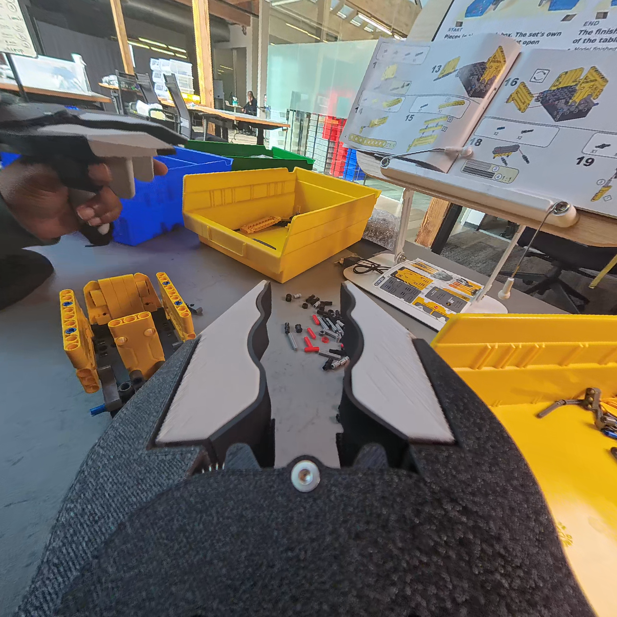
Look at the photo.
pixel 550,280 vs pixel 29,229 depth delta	1.54 metres
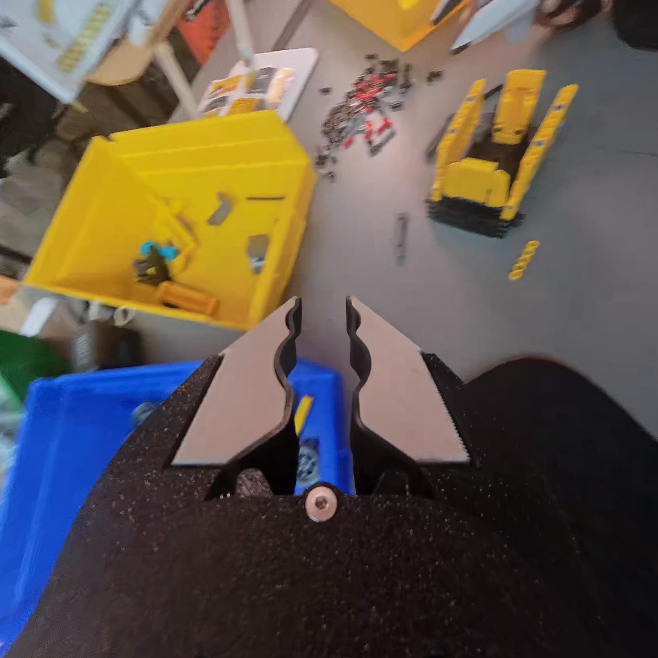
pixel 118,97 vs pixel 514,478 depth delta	1.47 metres
